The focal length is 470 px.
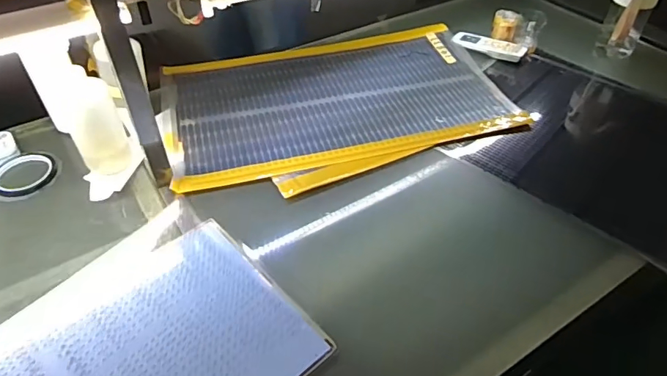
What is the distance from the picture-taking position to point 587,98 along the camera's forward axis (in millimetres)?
1196

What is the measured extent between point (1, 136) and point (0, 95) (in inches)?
48.77

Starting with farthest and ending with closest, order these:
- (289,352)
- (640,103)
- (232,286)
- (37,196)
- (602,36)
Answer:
(602,36) > (640,103) > (37,196) > (232,286) > (289,352)

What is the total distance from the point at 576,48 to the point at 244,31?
935mm

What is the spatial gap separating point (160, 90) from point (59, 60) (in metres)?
0.205

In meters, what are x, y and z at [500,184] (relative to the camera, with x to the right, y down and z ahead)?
(0.271, -0.005, 0.758)

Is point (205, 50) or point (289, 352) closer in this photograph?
point (289, 352)

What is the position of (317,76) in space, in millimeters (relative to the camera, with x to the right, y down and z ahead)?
(-35, -235, 987)

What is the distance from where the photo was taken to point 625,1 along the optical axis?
3.290 feet

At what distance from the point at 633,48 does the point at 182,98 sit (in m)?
1.012

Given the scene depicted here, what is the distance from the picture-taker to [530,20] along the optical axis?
1.053m

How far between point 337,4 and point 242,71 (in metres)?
1.478

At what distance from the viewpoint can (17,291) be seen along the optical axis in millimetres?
614

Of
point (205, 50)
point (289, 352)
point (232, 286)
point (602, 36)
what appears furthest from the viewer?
point (205, 50)

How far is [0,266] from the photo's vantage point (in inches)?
26.03

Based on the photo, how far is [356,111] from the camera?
2.942 feet

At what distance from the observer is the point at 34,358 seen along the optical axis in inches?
21.14

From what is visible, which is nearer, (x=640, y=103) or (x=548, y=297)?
(x=548, y=297)

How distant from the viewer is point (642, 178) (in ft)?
2.829

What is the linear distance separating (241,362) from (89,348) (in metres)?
0.182

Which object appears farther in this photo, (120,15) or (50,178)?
(50,178)

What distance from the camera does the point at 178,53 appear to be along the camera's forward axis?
164.3 centimetres

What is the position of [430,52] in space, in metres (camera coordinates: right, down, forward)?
(0.220, -0.307, 1.064)
